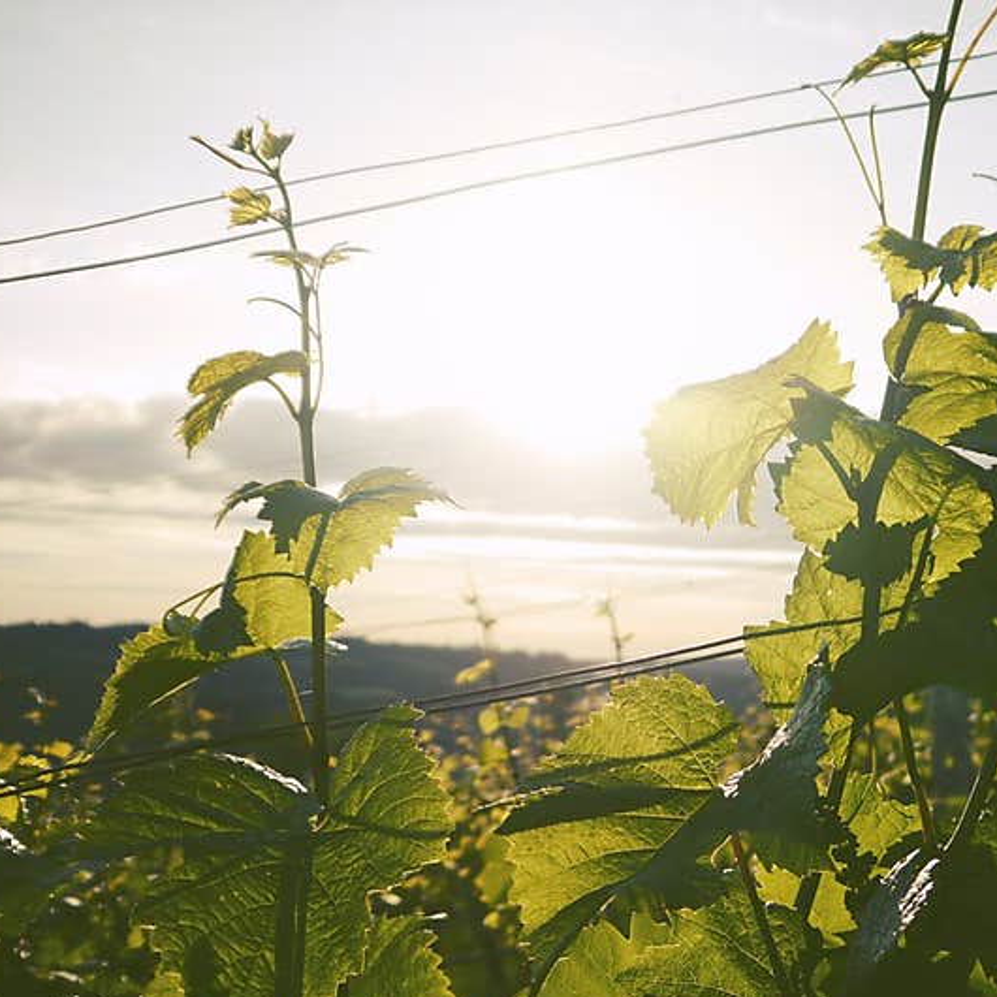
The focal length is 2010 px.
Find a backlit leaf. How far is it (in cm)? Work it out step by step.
Pixel: (734, 427)
Edge pixels: (661, 495), (834, 335)
Span in pixels = sqrt((834 - 661)^2 + (495 - 335)^2) = 236 px
Real span: about 10.0 cm
Depth = focal length * real span / span in pixels = 2010 * 10.0 / 236 = 85.2 cm
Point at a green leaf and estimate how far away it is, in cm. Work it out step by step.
Pixel: (258, 853)
Edge pixels: (153, 932), (431, 777)
Span in pixels = sqrt((431 - 153)^2 + (932 - 777)^2) = 318 px
Real span: about 14.7 cm
Depth = focal length * real span / span in pixels = 2010 * 14.7 / 318 = 92.9 cm
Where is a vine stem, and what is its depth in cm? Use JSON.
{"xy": [320, 693], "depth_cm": 97.1}
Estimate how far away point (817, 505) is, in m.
0.854
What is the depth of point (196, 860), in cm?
91.9
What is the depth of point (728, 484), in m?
0.862
